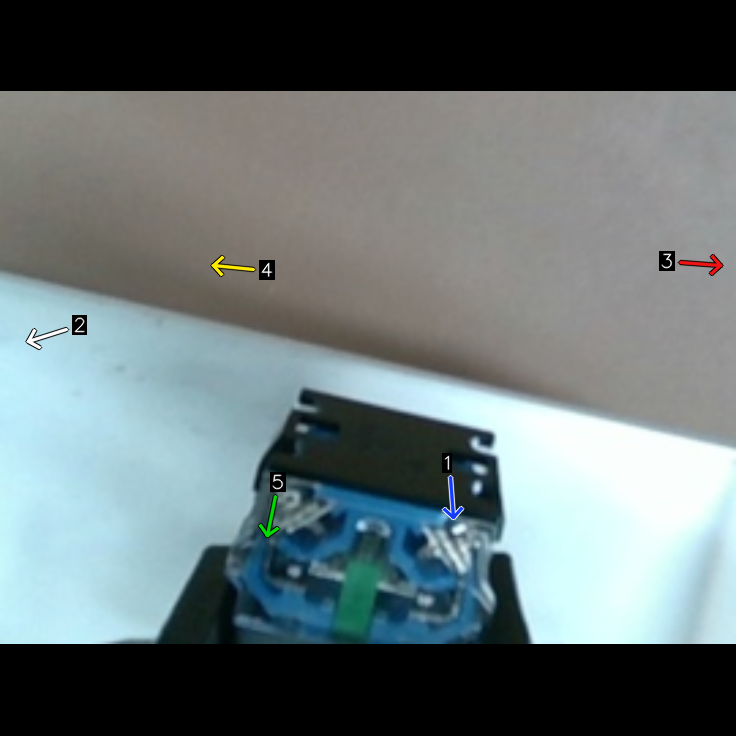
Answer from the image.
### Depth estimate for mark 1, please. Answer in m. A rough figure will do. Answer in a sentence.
The distance from the camera to mark 1 is 0.14 m.

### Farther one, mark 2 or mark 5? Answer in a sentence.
Between mark 5 and mark 2, the one that lies farther from the camera is mark 2.

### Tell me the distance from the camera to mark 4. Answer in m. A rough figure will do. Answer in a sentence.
Measured from the camera, mark 4 is 0.39 m away.

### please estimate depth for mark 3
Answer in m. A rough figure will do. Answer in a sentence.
From the look of it, mark 3 is 0.36 m from the camera.

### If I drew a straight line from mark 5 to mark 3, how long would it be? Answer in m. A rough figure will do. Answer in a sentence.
The segment joining mark 5 and mark 3 has a length of 0.27 m.

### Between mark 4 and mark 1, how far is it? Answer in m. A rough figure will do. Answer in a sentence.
The actual distance between mark 1 and mark 4 is close to 0.27 m.

